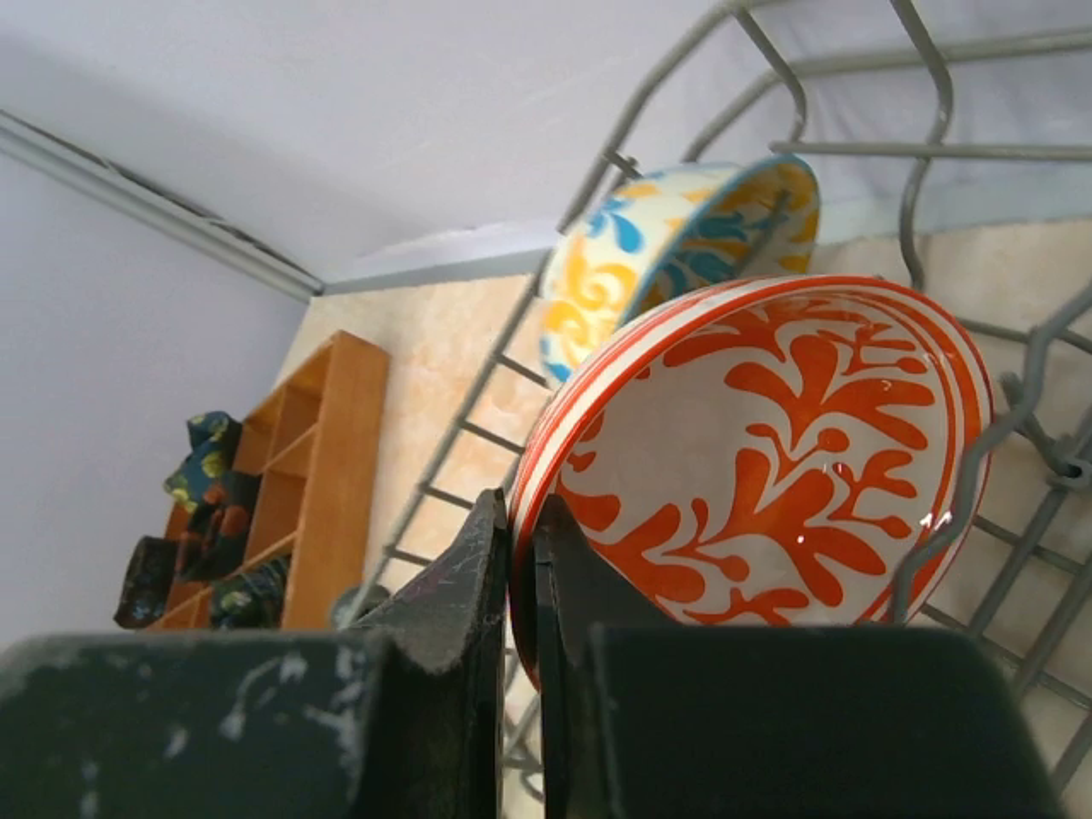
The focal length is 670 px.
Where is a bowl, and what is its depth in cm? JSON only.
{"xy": [685, 229], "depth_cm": 17.1}
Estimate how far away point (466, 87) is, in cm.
34.9
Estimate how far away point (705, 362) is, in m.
0.161
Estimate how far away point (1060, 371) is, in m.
0.193
